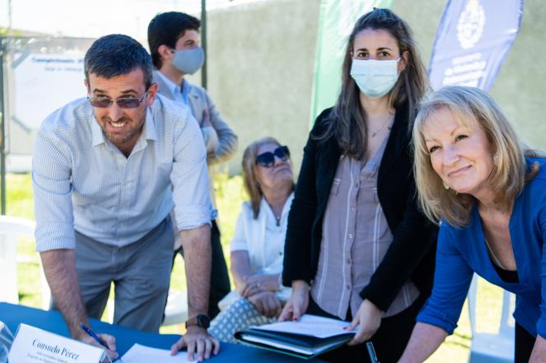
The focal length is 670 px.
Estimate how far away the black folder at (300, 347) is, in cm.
192.7
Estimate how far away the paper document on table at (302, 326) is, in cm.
205.7
